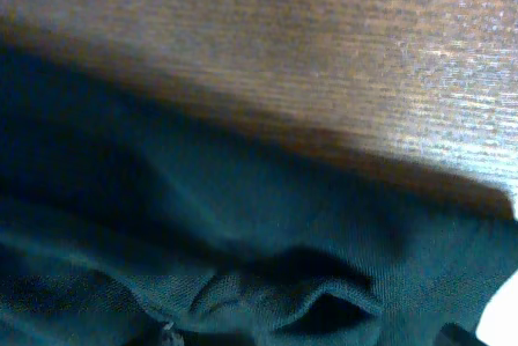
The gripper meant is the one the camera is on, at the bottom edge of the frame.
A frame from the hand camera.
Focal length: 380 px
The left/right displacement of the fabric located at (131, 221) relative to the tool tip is 5.8 centimeters to the left.
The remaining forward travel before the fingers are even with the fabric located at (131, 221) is 3.7 centimeters.
